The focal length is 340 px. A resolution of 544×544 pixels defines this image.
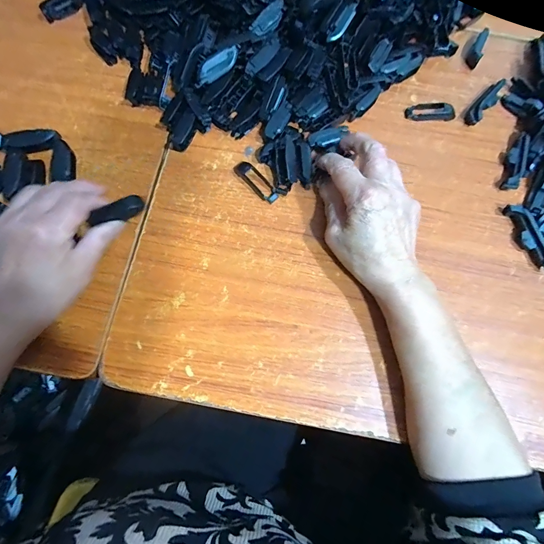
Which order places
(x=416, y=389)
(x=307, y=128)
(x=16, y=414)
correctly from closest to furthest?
(x=416, y=389) → (x=307, y=128) → (x=16, y=414)

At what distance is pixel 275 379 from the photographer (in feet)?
1.029

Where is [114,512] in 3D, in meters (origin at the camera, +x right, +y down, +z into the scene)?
(-0.119, 0.182, 0.259)

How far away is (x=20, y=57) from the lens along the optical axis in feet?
1.353

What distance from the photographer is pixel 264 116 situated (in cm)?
38.0

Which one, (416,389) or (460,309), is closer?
(416,389)

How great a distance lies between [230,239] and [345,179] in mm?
127

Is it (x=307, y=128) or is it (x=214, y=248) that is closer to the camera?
(x=214, y=248)

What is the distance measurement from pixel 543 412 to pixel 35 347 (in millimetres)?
471

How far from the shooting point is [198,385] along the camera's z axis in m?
0.310

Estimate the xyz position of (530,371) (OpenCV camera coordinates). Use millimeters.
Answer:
(247, 95, 327)

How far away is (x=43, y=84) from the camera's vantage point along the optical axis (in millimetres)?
403

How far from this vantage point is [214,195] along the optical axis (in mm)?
366

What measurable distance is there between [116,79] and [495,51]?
18.55 inches

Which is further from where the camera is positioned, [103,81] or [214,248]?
[103,81]

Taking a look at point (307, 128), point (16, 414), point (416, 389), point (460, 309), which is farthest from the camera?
point (16, 414)

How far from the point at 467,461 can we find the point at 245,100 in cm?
39.4

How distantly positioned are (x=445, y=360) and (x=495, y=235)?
0.170 meters

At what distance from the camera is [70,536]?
23.9 centimetres

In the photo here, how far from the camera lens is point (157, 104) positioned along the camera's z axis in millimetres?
388

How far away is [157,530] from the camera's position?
0.242m

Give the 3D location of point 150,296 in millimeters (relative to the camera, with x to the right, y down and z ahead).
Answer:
(-117, 24, 331)

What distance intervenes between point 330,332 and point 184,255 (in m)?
0.162
